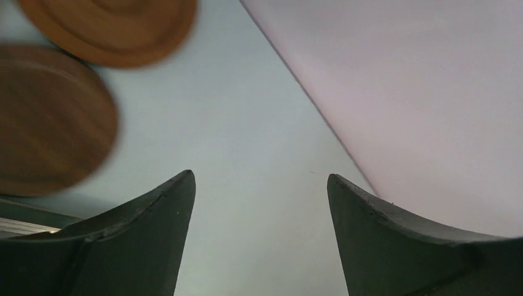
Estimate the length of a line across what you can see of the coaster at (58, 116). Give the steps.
Real size ≈ 8.6 cm
Edges: (58, 52), (58, 190)
Size in the image = 190 - 52 = 138 px
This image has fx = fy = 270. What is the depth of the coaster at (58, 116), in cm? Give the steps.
Depth = focal length · real size / size in the image = 270 · 8.6 / 138 = 16.8 cm
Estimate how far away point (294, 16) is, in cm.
20.9
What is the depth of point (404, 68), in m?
0.192
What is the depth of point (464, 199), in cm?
29.2
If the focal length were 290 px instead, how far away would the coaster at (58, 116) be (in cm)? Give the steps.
Depth = focal length · real size / size in the image = 290 · 8.6 / 138 = 18.1 cm
